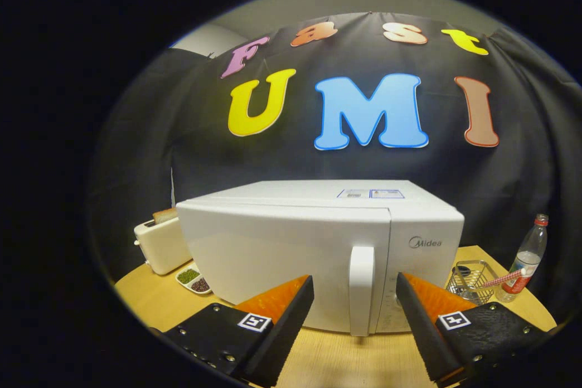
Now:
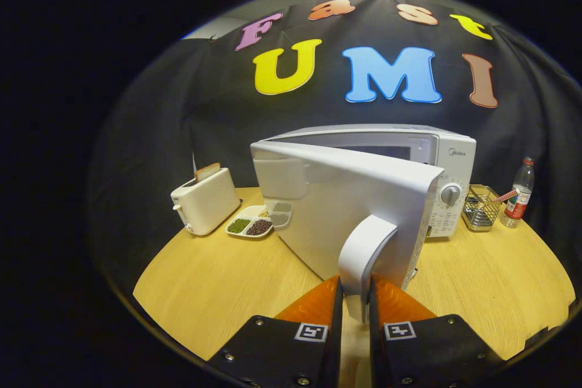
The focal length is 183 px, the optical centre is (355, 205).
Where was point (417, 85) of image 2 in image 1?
[398, 124]
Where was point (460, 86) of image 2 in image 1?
[452, 121]
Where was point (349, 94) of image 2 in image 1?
[318, 139]
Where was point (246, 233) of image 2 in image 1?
[190, 286]
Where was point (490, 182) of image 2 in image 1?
[489, 241]
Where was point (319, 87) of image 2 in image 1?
[291, 128]
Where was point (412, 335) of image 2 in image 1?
on the gripper
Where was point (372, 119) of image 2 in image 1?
[344, 172]
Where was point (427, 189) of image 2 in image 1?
moved
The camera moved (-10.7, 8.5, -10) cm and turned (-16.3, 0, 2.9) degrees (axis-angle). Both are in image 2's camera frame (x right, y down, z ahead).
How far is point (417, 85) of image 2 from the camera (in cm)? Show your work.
Same point in image 1: (398, 124)
Lens distortion: too large to triangulate
Depth ≈ 48.5 cm
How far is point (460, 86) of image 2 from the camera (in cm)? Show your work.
Same point in image 1: (452, 121)
Lens distortion: too large to triangulate
Depth ≈ 44.6 cm
